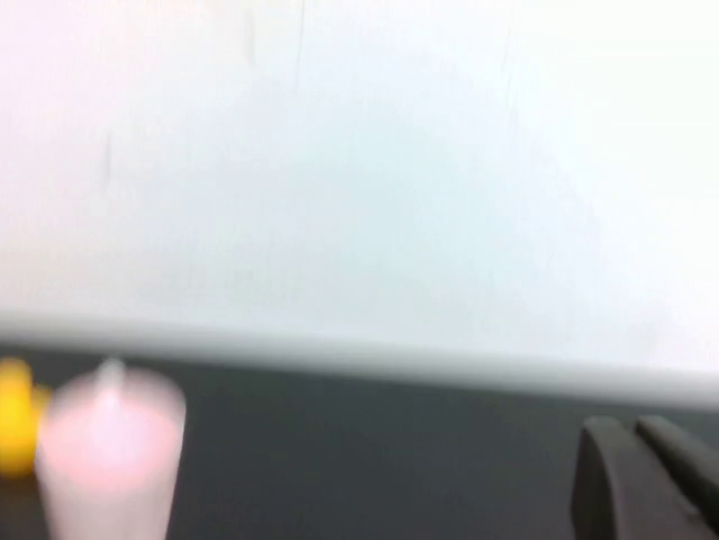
The pink cup at x=108, y=456 or the surface at x=404, y=323: which one is nearer the camera? The pink cup at x=108, y=456
Which of these two is further from the camera: the surface at x=707, y=411, the surface at x=504, y=80? The surface at x=707, y=411
How far is it from the pink cup at x=108, y=456 over to the surface at x=404, y=323? I need it in metres. Roughly is fine. About 0.35 m
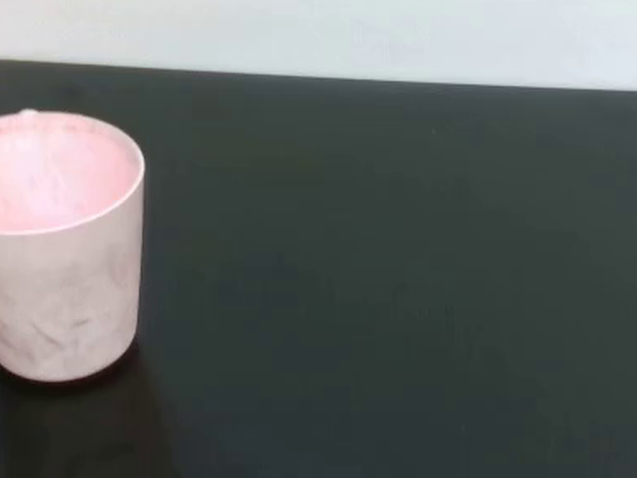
The surface at x=268, y=23 or the surface at x=634, y=415: which one is nearer the camera? The surface at x=634, y=415
Which of these two is further from the camera: the surface at x=100, y=114, the pink cup at x=43, y=247? The surface at x=100, y=114
How far is it from the surface at x=507, y=7 over to the pink cup at x=43, y=247? I need it in metres. Roughly is fine. About 0.39 m
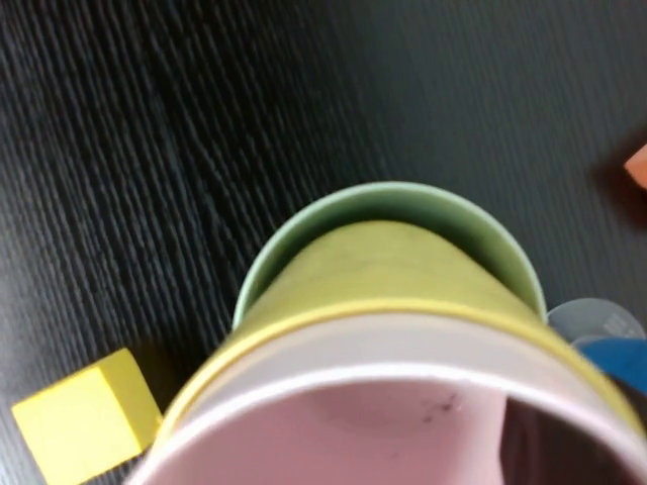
How far is it from the surface at x=108, y=29 over to the surface at x=191, y=214? I need it in metres. Roughly is fine. About 0.09 m
